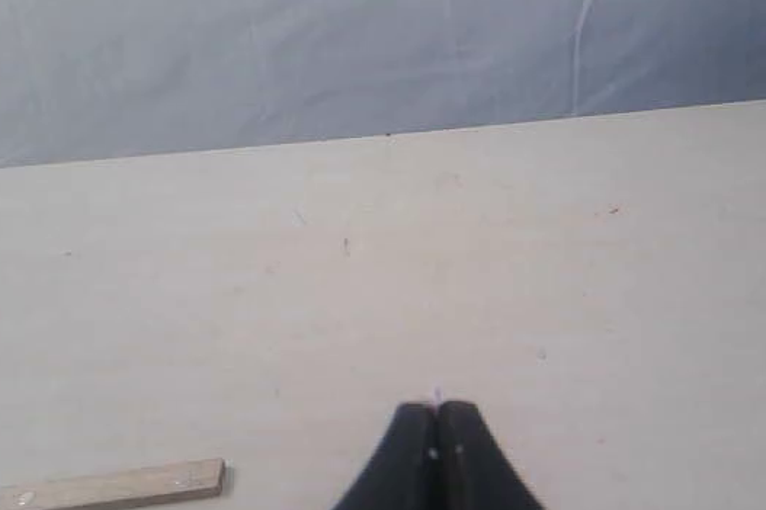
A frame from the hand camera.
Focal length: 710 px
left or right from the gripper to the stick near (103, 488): Left
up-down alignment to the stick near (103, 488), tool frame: Down by 15.3 centimeters
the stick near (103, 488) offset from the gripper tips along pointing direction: 19.4 centimeters
